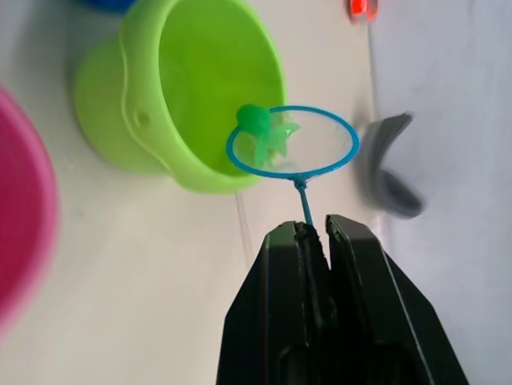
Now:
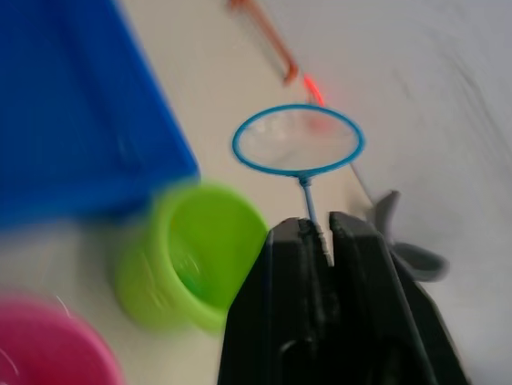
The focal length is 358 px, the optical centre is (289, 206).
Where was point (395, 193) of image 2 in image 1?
[406, 118]
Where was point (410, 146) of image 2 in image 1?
[444, 71]
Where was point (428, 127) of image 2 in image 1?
[472, 56]
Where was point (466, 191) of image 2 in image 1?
[478, 140]
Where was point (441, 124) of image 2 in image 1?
[487, 58]
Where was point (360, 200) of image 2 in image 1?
[368, 110]
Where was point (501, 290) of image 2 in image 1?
[462, 245]
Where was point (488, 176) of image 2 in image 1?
[507, 133]
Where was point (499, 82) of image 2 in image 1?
out of view
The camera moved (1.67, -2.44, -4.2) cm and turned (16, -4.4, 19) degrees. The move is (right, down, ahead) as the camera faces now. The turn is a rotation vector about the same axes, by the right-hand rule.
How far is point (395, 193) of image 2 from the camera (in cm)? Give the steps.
In image 1: (406, 118)
Lens distortion: small
With the camera's turn undone = (406, 118) rotated by (-16, 4.4, -19) degrees = (413, 180)
Disparity in x = 413 − 395 = 18 px
Pixels from centre = 413 − 289 = 124 px
Depth = (focal length × move right − pixels from centre × move ahead) / disparity = (358 × 1.67 − 124 × (-4.2)) / 18 = (597.86 − (-520.8)) / 18 = 1118.66 / 18 = 62.1 cm
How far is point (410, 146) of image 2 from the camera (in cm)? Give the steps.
In image 1: (444, 71)
Lens distortion: small
With the camera's turn undone = (444, 71) rotated by (-16, 4.4, -19) degrees = (429, 128)
Disparity in x = 429 − 410 = 19 px
Pixels from centre = 429 − 289 = 140 px
Depth = (focal length × move right − pixels from centre × move ahead) / disparity = (358 × 1.67 − 140 × (-4.2)) / 19 = (597.86 − (-588)) / 19 = 1185.86 / 19 = 62.4 cm
